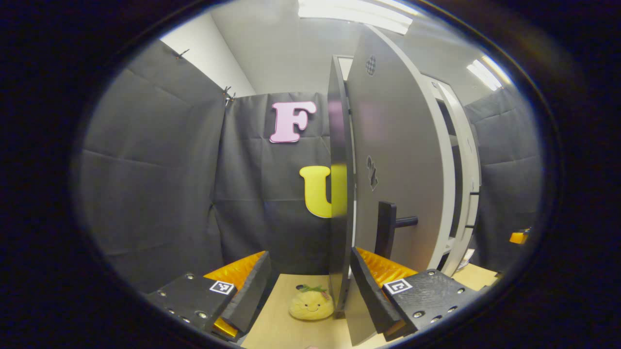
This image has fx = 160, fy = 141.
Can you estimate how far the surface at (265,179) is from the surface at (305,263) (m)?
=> 0.725 m
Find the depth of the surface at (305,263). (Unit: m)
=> 0.921 m
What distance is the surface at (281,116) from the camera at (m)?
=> 1.042 m
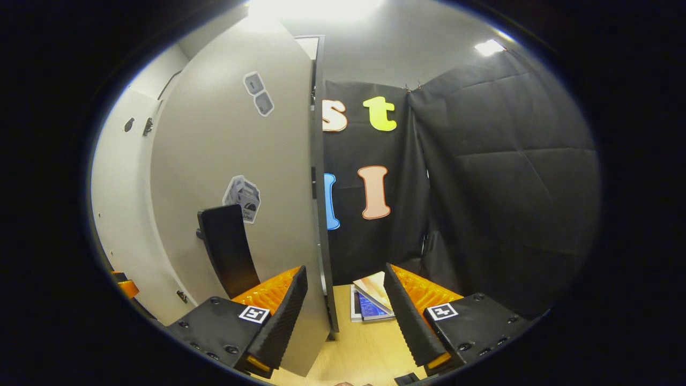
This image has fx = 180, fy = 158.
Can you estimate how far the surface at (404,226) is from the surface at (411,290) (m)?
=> 0.901 m
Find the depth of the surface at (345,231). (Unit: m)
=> 0.826 m
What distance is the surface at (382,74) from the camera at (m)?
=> 0.870 m
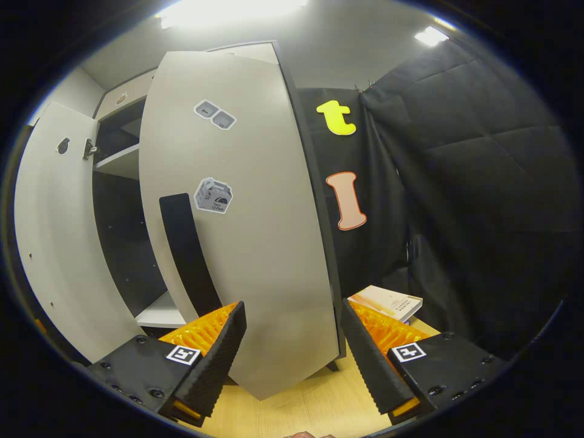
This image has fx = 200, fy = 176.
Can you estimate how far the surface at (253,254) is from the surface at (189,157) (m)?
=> 0.184 m
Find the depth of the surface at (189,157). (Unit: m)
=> 0.225 m
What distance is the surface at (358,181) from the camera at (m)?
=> 0.911 m
